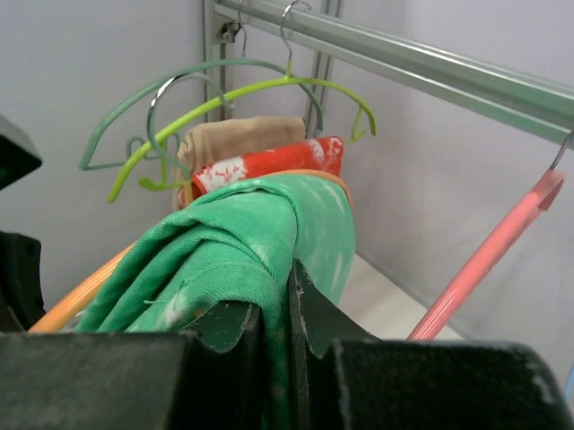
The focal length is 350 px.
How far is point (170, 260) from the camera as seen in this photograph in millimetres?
123

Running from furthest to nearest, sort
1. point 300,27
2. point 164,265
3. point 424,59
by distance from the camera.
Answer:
1. point 300,27
2. point 424,59
3. point 164,265

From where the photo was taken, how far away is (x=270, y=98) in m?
0.698

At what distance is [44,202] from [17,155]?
15.57 inches

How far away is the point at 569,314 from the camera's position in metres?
0.546

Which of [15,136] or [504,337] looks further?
[504,337]

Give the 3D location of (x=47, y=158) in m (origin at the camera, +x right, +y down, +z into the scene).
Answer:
(-0.339, -0.085, 0.491)

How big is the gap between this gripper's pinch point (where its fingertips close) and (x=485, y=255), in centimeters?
15.6

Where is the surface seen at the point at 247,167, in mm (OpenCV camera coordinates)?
(-49, -62, 434)

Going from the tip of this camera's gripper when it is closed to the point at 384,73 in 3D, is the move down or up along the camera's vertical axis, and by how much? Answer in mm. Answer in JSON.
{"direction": "up", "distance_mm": 148}

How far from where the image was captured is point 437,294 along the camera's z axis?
0.723 metres

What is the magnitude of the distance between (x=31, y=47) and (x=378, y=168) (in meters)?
0.595

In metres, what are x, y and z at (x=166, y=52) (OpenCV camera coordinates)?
(-0.178, -0.244, 0.513)

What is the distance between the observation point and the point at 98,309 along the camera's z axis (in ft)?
0.450

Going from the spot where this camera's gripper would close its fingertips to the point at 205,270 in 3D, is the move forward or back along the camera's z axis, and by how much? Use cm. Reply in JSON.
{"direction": "back", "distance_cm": 3.9}

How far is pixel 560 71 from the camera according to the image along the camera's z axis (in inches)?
17.82

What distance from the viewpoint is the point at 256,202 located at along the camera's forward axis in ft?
0.456

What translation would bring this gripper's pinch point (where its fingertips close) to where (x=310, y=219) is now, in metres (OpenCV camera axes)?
(0.014, -0.020, 0.007)

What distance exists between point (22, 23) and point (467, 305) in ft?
2.657

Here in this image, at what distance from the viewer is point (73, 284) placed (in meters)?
0.636

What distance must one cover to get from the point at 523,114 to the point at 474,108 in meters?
0.033

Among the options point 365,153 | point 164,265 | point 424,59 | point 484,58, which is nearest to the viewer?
point 164,265

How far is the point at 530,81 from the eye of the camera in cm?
23.5

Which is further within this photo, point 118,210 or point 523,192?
point 118,210

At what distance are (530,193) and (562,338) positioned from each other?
1.478 ft

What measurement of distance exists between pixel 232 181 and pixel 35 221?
341 millimetres

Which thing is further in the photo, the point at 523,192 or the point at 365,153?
the point at 365,153
